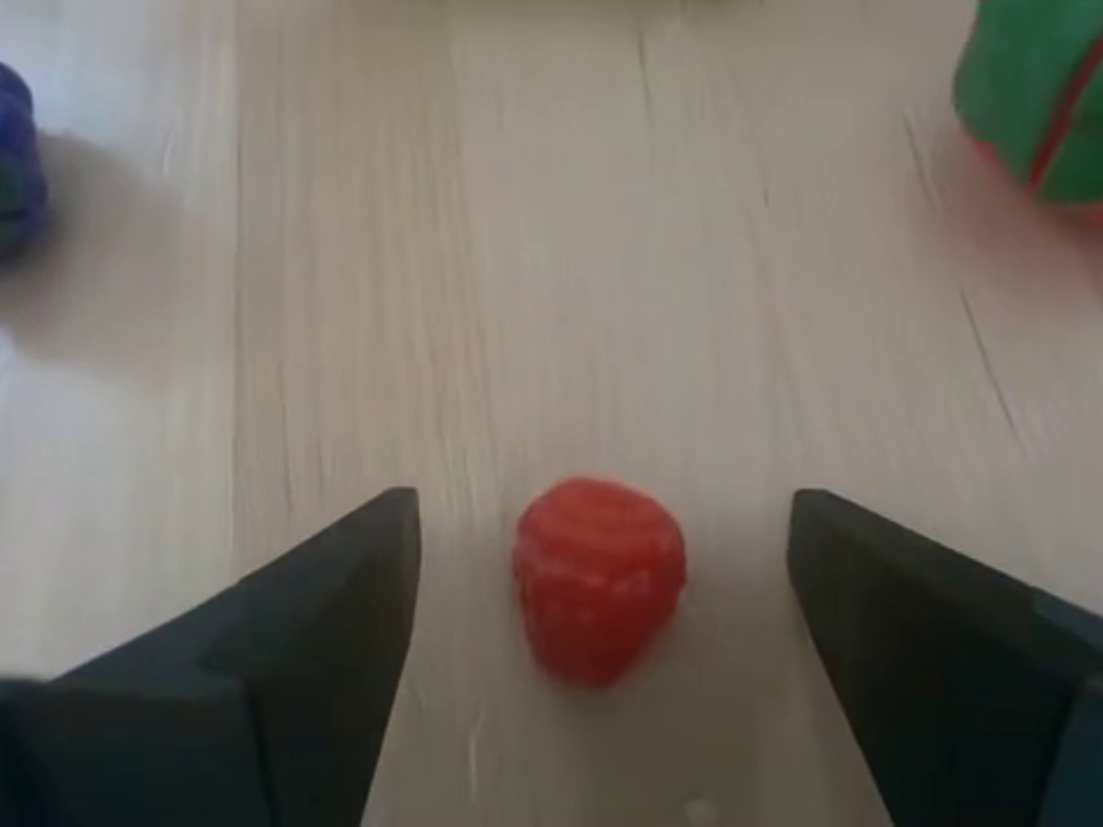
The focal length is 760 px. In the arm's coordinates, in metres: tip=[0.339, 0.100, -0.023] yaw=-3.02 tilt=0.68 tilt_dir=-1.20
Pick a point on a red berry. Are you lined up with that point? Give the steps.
Red berry: at (599, 550)
Where the gripper would land if lowered straight down: (618, 534)
Offset right in the picture ≈ -0.001 m
Offset up in the picture ≈ -0.004 m
Picture right, in the arm's axes = (cos(yaw), sin(yaw)) = (cos(-3.02), sin(-3.02)) = (-0.993, -0.121)
Picture up, in the arm's axes = (-sin(yaw), cos(yaw)) = (0.121, -0.993)
Move = offset right × picture right + offset up × picture up = -0.001 × (-0.993, -0.121) + (-0.004) × (0.121, -0.993) = (0.001, 0.004) m
New position = tip + move = (0.339, 0.100) + (0.001, 0.004) = (0.340, 0.104) m
Length of the move = √(0.001² + 0.004²) = 0.004 m
Lined up (within 0.02 m)? 0.004 < 0.02, so yes
